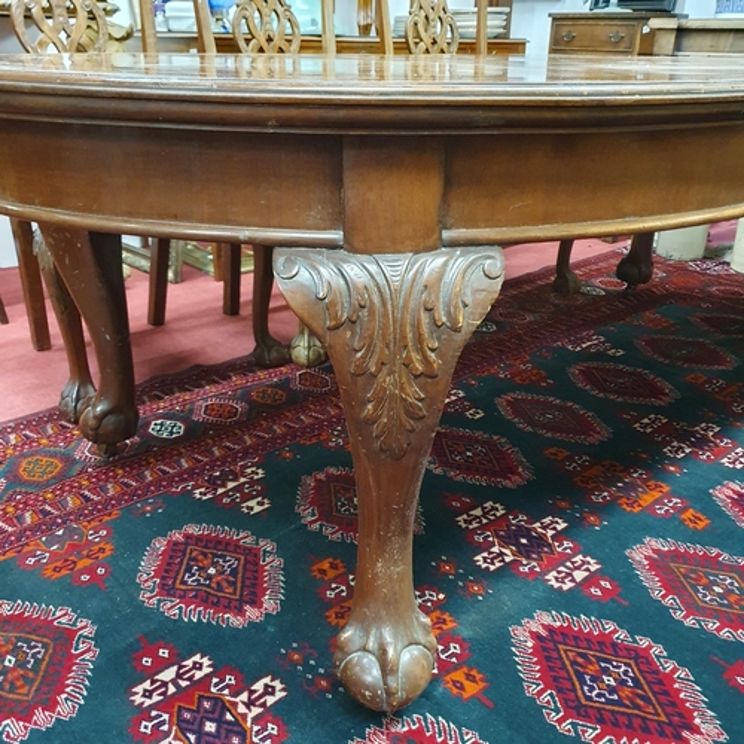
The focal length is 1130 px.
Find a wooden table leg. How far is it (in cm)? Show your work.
Position in the image: (390, 426)
Opposite edges: (386, 707), (390, 256)
Apparent size = √((390 − 386)² + (707 − 256)²) = 451 px
Actual size ≈ 54.9 cm
Depth = focal length × actual size ÷ apparent size = 1130 × 54.9 ÷ 451 = 137.6 cm
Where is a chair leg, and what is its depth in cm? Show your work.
Position in the image: (31, 284)
Opposite edges: (20, 220), (43, 350)
Apparent size = √((43 − 20)² + (350 − 220)²) = 132 px
Actual size ≈ 32.7 cm
Depth = focal length × actual size ÷ apparent size = 1130 × 32.7 ÷ 132 = 279.9 cm
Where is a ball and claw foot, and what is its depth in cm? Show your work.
Position in the image: (386, 665)
Opposite edges: (337, 668), (433, 662)
Apparent size = √((433 − 337)² + (668 − 662)²) = 96 px
Actual size ≈ 12.8 cm
Depth = focal length × actual size ÷ apparent size = 1130 × 12.8 ÷ 96 = 150.7 cm
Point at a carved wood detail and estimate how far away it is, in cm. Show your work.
Position in the image: (392, 320)
Opposite edges: (380, 258), (403, 454)
Apparent size = √((403 − 380)² + (454 − 258)²) = 197 px
Actual size ≈ 23.6 cm
Depth = focal length × actual size ÷ apparent size = 1130 × 23.6 ÷ 197 = 135.4 cm
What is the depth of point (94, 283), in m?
1.90
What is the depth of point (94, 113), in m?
1.27
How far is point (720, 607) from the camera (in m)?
1.74
